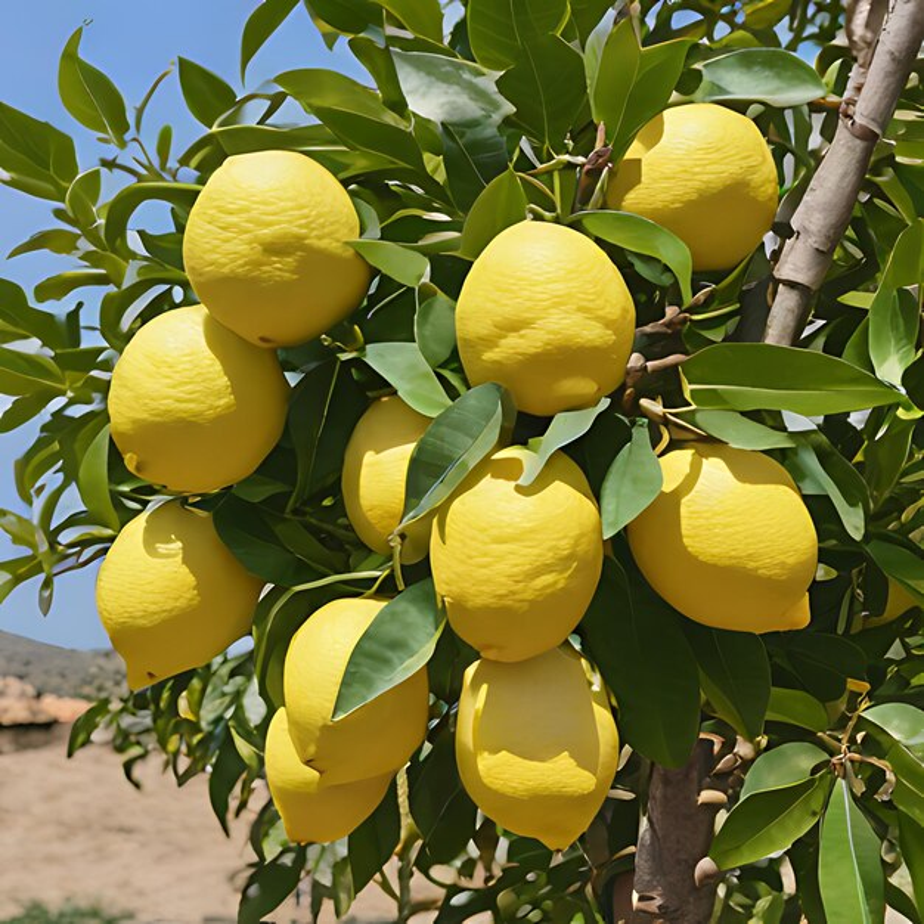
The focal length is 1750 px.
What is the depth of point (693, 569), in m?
0.698
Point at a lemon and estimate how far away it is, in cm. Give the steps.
Location: (517, 555)
Opposite edges: (496, 660), (532, 453)
Size in the image = sqrt((532 - 496)^2 + (660 - 453)^2) = 210 px
Real size: about 8.1 cm
Depth = focal length * real size / size in the image = 1750 * 8.1 / 210 = 67.5 cm
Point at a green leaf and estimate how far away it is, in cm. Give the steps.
Location: (781, 381)
Opposite edges: (684, 372), (901, 394)
Size in the image = sqrt((901 - 684)^2 + (394 - 372)^2) = 218 px
Real size: about 8.7 cm
Depth = focal length * real size / size in the image = 1750 * 8.7 / 218 = 69.8 cm
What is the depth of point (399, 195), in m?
0.812
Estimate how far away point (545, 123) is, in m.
0.754
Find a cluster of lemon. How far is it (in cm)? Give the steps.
Location: (487, 526)
Opposite edges: (133, 673), (771, 219)
Size in the image = sqrt((771 - 133)^2 + (673 - 219)^2) = 783 px
Real size: about 32.3 cm
Depth = focal length * real size / size in the image = 1750 * 32.3 / 783 = 72.2 cm
